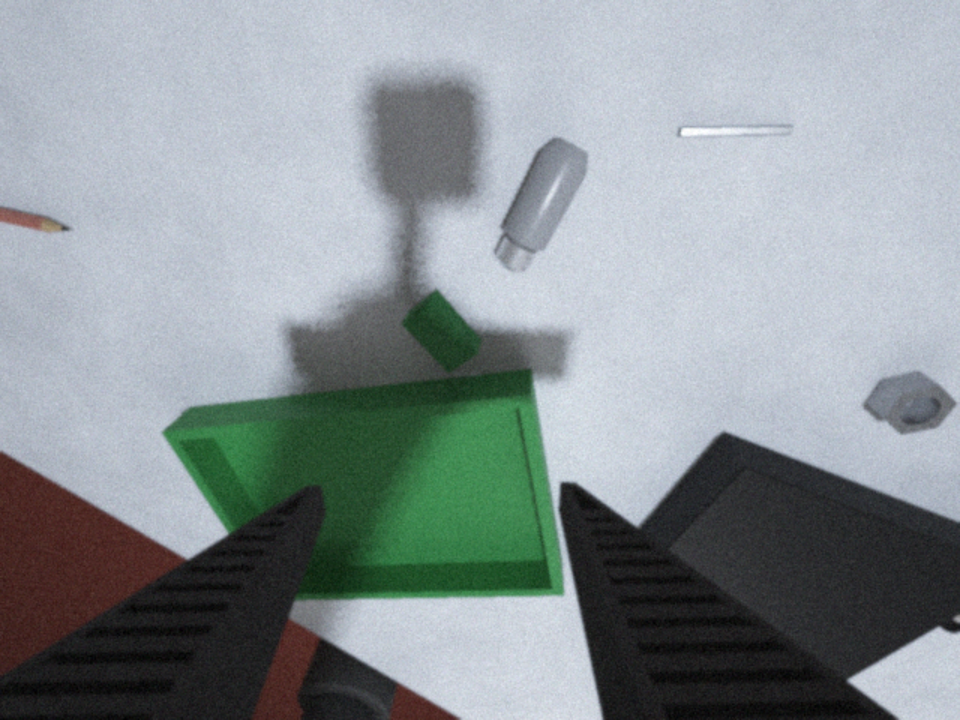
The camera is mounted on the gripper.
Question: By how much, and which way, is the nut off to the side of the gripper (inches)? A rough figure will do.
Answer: 9in right

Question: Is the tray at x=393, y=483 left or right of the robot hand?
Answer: left

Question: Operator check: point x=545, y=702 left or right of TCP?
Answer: right

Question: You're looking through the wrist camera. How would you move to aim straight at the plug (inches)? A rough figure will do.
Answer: 1in right, 3in up

